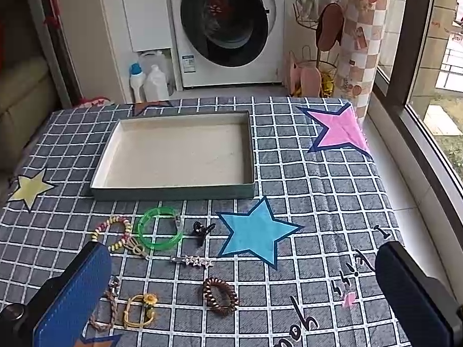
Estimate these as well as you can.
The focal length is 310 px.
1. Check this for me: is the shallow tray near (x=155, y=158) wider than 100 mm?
yes
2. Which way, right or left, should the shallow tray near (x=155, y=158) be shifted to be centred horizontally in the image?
right
